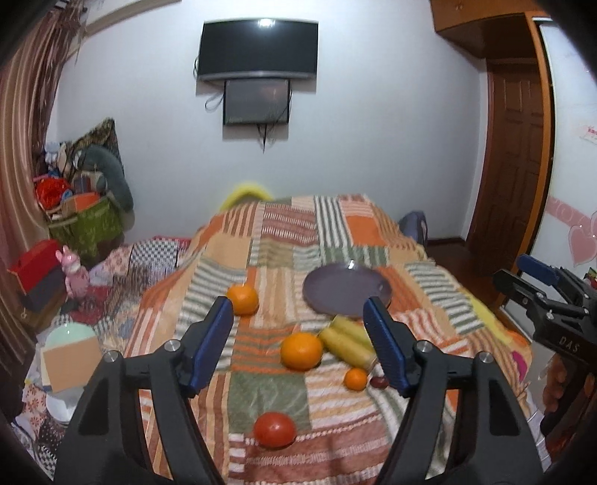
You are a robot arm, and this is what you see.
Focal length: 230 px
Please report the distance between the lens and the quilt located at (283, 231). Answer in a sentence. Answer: Relative to the camera, the quilt located at (283, 231) sits at a depth of 67.6 centimetres.
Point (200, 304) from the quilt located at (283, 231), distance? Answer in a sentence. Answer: The distance from point (200, 304) to the quilt located at (283, 231) is 34.2 centimetres.
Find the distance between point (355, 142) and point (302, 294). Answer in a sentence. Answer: As the crow flies, point (355, 142) to point (302, 294) is 130.2 centimetres.
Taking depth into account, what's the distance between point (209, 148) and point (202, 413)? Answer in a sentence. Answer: Going straight from point (209, 148) to point (202, 413) covers 141.3 centimetres.
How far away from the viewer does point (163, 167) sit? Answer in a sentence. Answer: Relative to the camera, point (163, 167) sits at a depth of 126.8 centimetres.
